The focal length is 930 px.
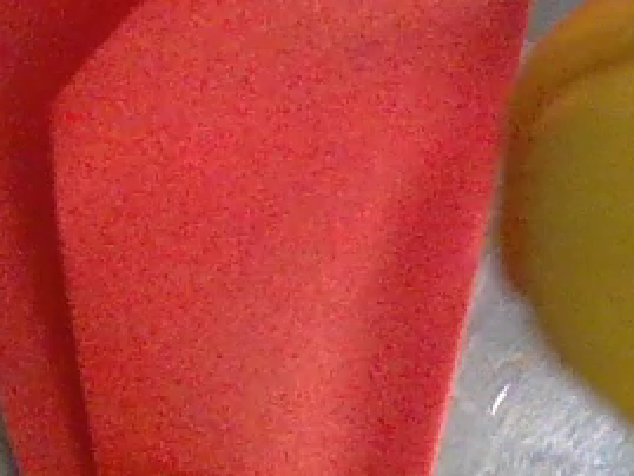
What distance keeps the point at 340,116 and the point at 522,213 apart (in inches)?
1.19

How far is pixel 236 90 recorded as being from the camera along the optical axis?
0.07 meters

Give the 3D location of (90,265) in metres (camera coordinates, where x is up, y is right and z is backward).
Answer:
(-0.002, -0.015, -0.064)

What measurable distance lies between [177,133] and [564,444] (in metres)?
0.07

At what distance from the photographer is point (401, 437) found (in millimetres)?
89

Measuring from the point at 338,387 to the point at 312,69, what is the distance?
0.092 feet

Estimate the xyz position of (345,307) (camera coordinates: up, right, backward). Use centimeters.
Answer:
(-0.6, 0.3, -8.0)

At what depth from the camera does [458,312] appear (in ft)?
0.30

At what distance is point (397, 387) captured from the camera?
8.7cm

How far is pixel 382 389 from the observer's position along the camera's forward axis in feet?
0.28

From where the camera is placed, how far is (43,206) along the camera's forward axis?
0.200ft

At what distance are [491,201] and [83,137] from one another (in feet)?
0.15

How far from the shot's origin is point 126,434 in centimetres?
6.8

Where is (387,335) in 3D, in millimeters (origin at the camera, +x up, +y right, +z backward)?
(-9, 7, -85)

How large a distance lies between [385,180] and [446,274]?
0.01 m

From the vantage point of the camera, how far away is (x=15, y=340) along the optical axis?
6.2 centimetres

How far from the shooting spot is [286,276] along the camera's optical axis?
0.07 meters
